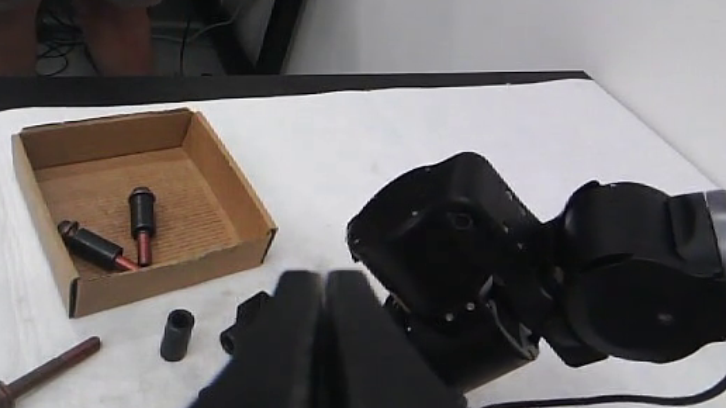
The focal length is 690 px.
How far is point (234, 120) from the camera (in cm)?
68.7
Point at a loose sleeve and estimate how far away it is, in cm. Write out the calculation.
Position in the image: (175, 334)
Endpoints: (169, 362), (183, 310)
Apparent size = sqrt((183 - 169)^2 + (362 - 310)^2) = 54 px
True size ≈ 3.6 cm
Depth = focal length * true size / apparent size = 690 * 3.6 / 54 = 46.0 cm
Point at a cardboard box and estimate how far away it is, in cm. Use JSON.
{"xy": [40, 210], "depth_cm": 48.0}
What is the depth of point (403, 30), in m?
1.381
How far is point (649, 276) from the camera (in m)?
0.300
